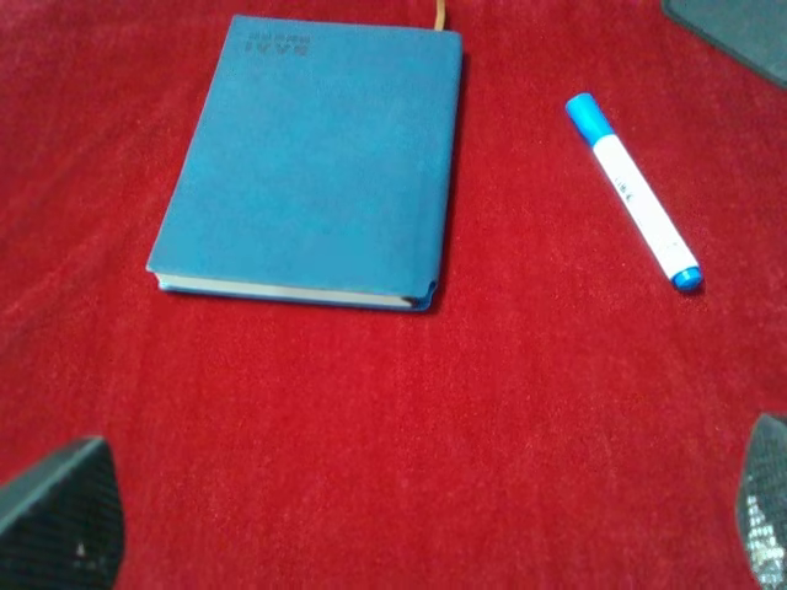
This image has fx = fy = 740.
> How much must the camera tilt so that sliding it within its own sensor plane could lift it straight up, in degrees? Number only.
58
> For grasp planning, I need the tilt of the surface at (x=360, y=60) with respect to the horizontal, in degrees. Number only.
1
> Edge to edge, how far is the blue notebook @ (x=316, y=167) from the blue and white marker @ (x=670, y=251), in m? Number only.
0.066
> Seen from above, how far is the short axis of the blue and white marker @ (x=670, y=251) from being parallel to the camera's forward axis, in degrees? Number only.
73
